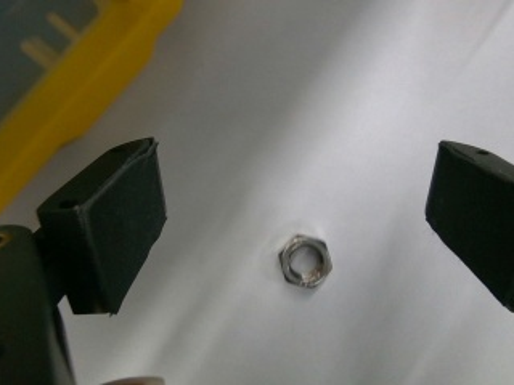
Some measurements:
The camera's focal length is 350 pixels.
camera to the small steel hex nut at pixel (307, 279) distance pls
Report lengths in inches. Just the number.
6

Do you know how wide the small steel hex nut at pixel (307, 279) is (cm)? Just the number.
2

